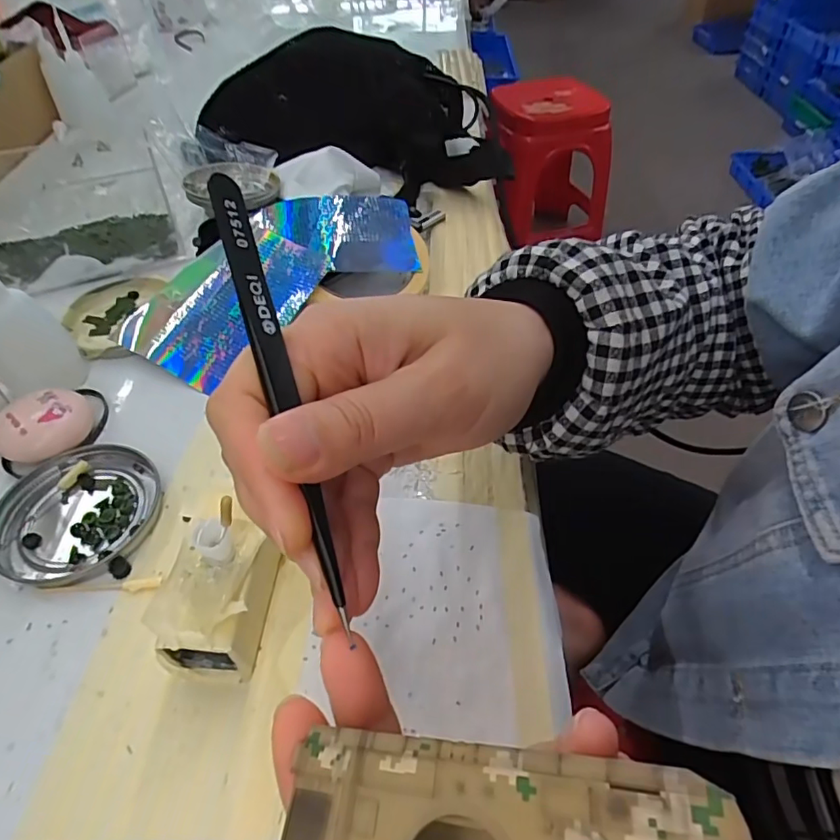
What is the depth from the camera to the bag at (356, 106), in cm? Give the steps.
Opposite edges: (219, 84), (511, 175)
Real size parallel to the image plane ≈ 29.6 cm
Size in pixels = sqrt((511 - 219)^2 + (175 - 84)^2) = 306 px
Focal length ≈ 540 px
Depth = focal length * real size / size in pixels = 540 * 29.6 / 306 = 52.2 cm
